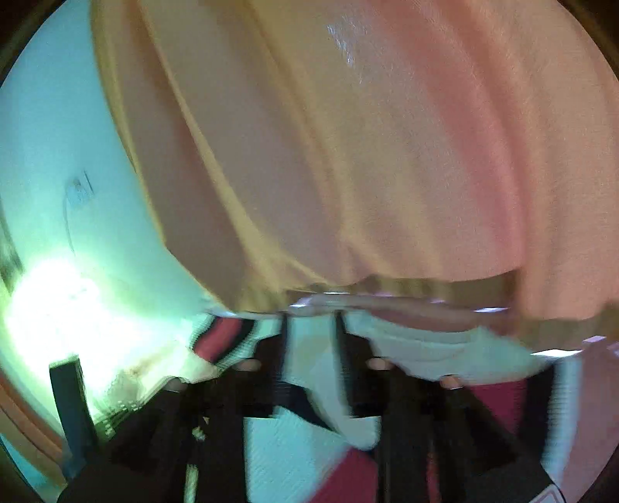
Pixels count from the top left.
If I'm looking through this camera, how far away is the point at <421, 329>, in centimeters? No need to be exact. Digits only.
33

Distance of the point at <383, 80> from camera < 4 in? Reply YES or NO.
NO.

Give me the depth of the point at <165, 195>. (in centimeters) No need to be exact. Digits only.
39

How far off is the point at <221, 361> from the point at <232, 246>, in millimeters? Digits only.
252

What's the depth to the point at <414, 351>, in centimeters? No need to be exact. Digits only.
30

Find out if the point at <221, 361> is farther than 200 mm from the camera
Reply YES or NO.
YES.

